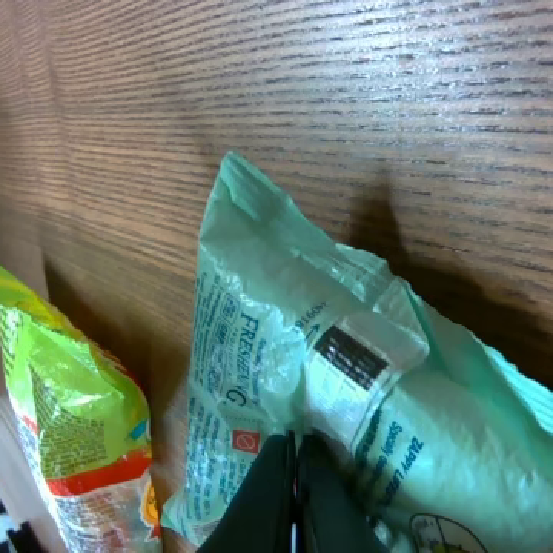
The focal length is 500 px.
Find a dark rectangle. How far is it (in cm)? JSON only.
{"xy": [340, 347], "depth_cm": 7.5}
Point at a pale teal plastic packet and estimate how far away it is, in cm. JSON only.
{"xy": [483, 461], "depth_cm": 6.5}
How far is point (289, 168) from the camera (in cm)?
11.6
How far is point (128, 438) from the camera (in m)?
0.20
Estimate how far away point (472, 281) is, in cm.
8.8
